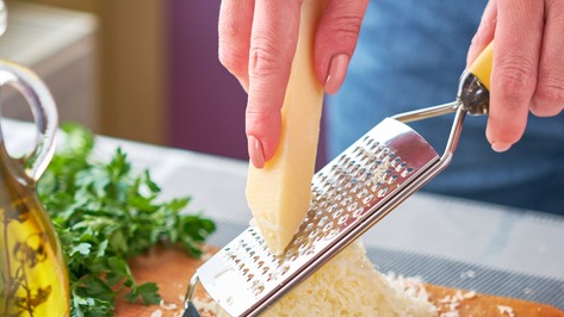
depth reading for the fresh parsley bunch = 78.3 centimeters.
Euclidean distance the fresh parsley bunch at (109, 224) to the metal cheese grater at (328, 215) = 12.8 centimeters.
